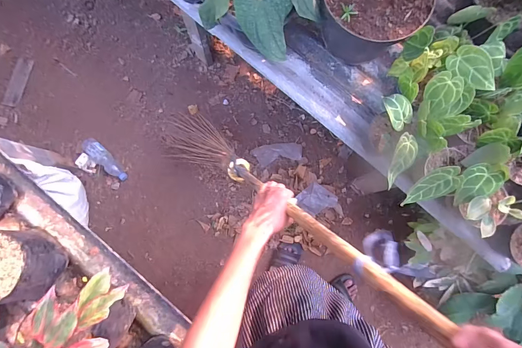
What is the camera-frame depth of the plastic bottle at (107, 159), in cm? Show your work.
Edges: (84, 141), (125, 179)
Physical size across the view ~ 24.2 cm
Size in pixels = sqrt((125 - 84)**2 + (179 - 141)**2) = 56 px
Focal length ~ 290 px
Depth = focal length * physical size / size in pixels = 290 * 24.2 / 56 = 125.3 cm
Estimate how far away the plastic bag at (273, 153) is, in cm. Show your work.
Edges: (253, 156), (302, 146)
Physical size across the view ~ 22.2 cm
Size in pixels = sqrt((302 - 253)**2 + (156 - 146)**2) = 50 px
Depth = focal length * physical size / size in pixels = 290 * 22.2 / 50 = 128.8 cm
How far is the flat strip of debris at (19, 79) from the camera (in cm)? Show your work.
Edges: (27, 58), (8, 106)
Physical size across the view ~ 21.8 cm
Size in pixels = sqrt((27 - 8)**2 + (106 - 58)**2) = 52 px
Depth = focal length * physical size / size in pixels = 290 * 21.8 / 52 = 121.6 cm
